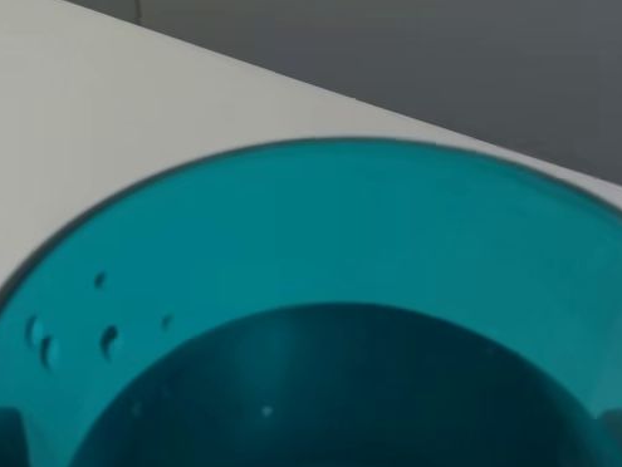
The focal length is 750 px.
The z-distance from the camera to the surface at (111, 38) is 0.317 meters.
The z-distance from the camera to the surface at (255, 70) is 0.297 meters.
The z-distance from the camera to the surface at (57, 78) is 0.292 meters.
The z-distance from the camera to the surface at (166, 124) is 0.267 meters.
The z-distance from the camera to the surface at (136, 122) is 0.269 meters.
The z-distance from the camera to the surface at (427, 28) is 0.420 meters.
